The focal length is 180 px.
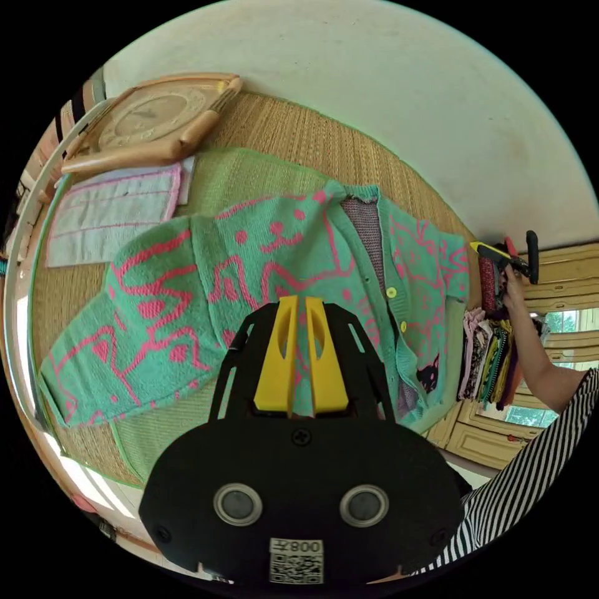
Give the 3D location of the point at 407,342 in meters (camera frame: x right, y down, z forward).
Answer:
(0.263, 0.094, 0.392)

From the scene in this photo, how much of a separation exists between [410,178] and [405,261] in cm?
37.9

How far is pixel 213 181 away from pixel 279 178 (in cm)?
12.1

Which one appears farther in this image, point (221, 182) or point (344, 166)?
point (344, 166)

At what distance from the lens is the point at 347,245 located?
30.2 centimetres

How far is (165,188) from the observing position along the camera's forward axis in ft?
0.625

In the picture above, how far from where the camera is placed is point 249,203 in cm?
24.2

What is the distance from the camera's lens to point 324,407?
62mm

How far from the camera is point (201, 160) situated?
8.76 inches

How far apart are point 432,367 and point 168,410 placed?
674mm

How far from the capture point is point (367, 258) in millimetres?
331

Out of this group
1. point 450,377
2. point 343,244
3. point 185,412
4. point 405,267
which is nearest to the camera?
point 185,412

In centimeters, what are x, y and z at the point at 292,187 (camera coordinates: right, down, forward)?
(-2.0, -22.4, 29.3)

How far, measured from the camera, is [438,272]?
1.465 feet

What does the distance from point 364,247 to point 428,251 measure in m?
0.279

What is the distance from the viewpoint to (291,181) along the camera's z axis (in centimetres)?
29.2

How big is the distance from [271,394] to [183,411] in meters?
0.256

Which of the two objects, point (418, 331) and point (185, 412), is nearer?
point (185, 412)

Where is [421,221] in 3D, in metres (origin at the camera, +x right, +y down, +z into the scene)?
(0.356, -0.251, 0.422)

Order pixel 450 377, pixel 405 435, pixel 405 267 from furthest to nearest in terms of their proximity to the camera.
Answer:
pixel 450 377 → pixel 405 267 → pixel 405 435

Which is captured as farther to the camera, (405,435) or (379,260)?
(379,260)

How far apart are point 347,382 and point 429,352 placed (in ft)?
1.764

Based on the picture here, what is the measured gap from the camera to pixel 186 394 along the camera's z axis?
20.6cm
